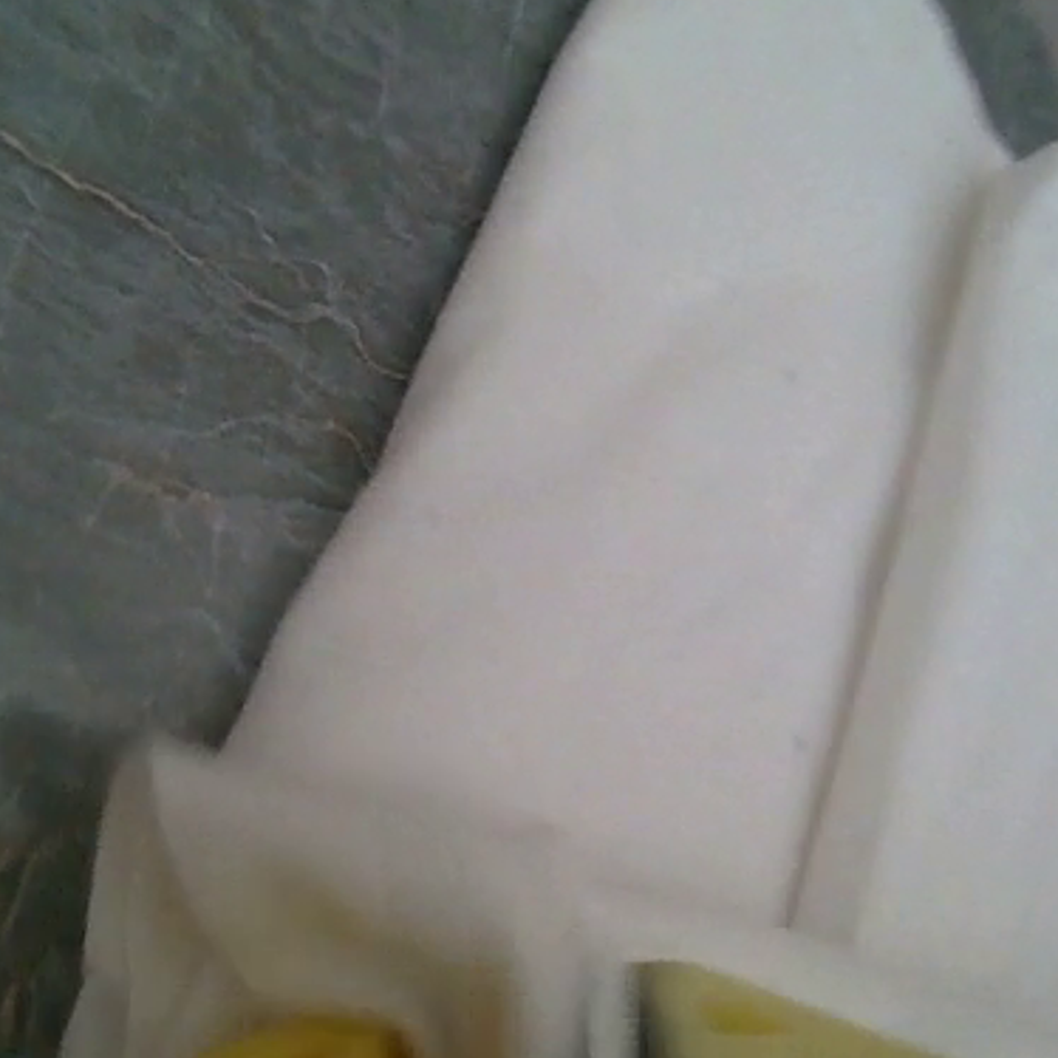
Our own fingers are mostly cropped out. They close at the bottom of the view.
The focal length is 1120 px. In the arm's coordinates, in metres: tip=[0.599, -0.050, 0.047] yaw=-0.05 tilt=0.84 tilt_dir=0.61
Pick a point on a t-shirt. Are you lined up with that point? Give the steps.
T-shirt: pixel (742, 499)
Spot straight below the gripper: (346, 959)
Error right in the picture ~ 0.052 m
Error up in the picture ~ 0.050 m
Picture right, in the arm's axes = (cos(yaw), sin(yaw)) = (cos(-0.05), sin(-0.05)) = (0.999, -0.050)
Picture up, in the arm's axes = (-sin(yaw), cos(yaw)) = (0.050, 0.999)
Move = error right * picture right + error up * picture up = 0.052 * (0.999, -0.050) + 0.050 * (0.050, 0.999) = (0.054, 0.047) m
Goal = tip + move = (0.599, -0.050) + (0.054, 0.047) = (0.653, -0.003) m
Distance to move = sqrt(0.054**2 + 0.047**2) = 0.072 m
Lined up (within 0.02 m)? 0.072 >= 0.02, so no
